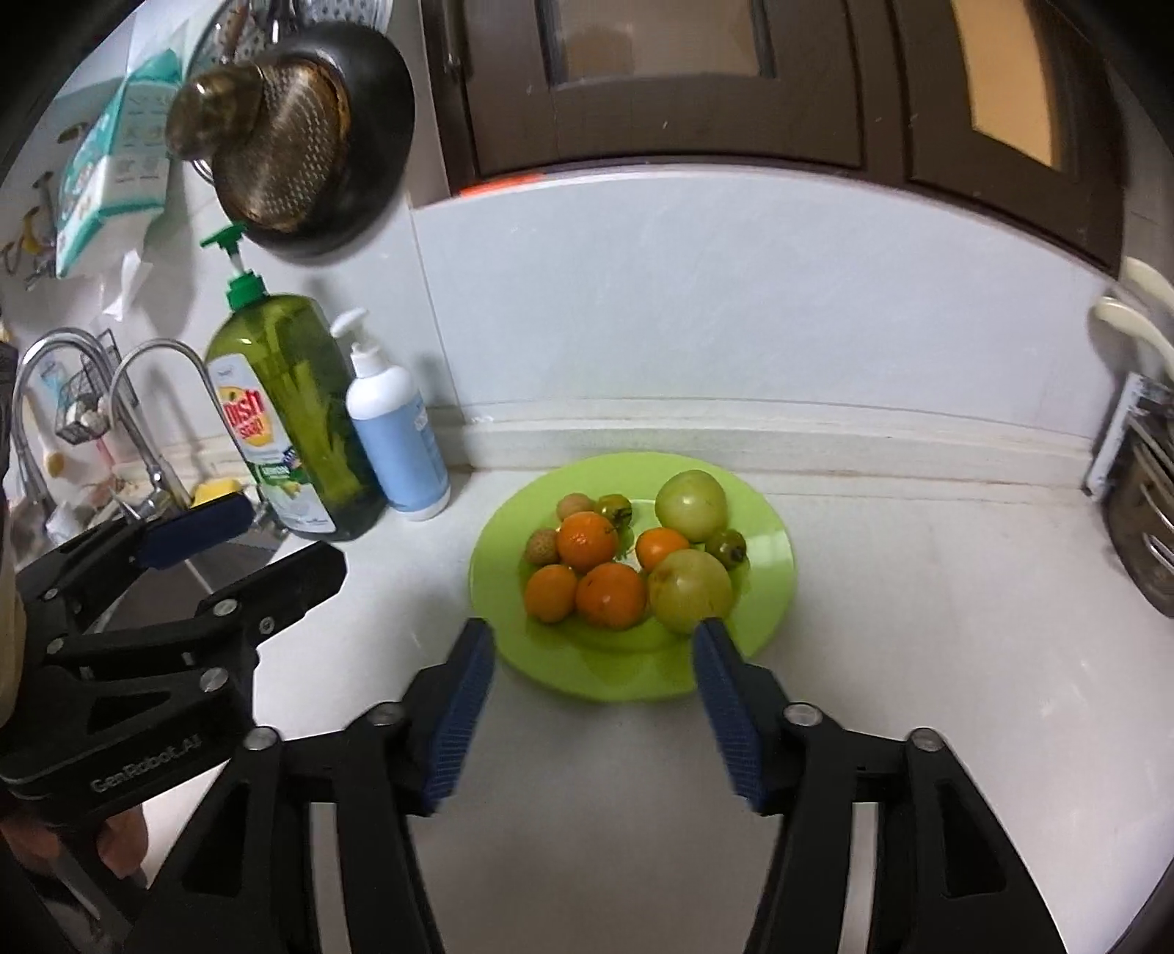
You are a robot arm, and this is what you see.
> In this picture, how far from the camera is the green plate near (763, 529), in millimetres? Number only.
303
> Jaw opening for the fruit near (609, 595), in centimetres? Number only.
4.3
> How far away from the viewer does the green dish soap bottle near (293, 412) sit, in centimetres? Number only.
28.3
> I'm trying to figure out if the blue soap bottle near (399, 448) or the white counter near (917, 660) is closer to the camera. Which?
white counter
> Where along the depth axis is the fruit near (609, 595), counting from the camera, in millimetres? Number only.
255
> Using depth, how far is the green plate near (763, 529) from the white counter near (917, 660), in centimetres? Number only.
14.5
